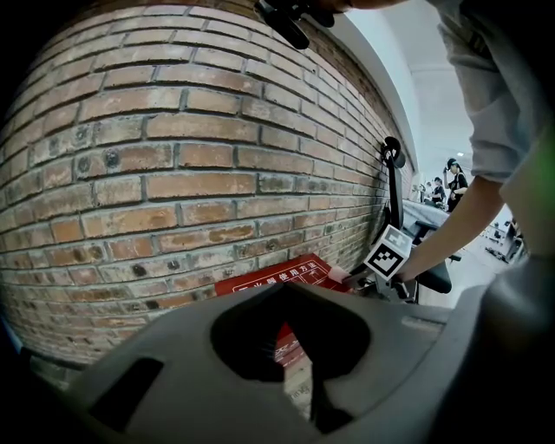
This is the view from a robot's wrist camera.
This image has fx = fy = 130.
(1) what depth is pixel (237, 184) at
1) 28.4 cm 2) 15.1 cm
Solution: 1
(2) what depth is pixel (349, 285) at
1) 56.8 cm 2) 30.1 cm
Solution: 2
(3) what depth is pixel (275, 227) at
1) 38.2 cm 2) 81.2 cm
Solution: 1
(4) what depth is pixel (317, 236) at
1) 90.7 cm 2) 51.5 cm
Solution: 2
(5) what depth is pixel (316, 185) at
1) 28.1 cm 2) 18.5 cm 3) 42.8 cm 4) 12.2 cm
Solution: 3
